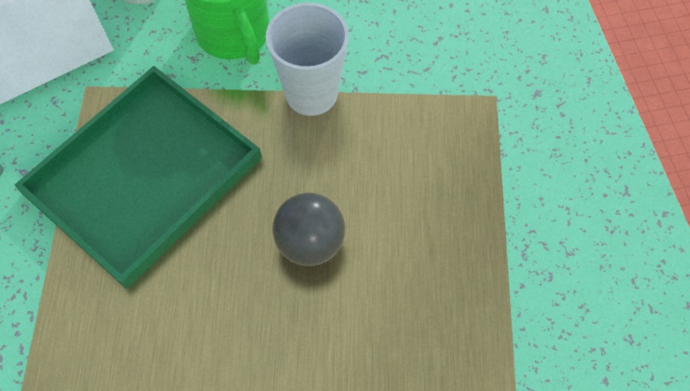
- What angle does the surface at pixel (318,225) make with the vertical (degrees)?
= 65
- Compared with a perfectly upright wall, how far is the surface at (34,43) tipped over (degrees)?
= 19
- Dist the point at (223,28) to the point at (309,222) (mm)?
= 211
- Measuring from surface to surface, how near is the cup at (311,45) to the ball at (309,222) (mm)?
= 91
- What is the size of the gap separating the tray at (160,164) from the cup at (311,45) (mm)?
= 52
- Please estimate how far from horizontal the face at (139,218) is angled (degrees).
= 0
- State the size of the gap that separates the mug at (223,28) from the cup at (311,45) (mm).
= 17
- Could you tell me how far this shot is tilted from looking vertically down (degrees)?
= 26
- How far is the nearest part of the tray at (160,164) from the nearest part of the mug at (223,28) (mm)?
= 49
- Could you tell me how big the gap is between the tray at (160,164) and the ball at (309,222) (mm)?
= 58
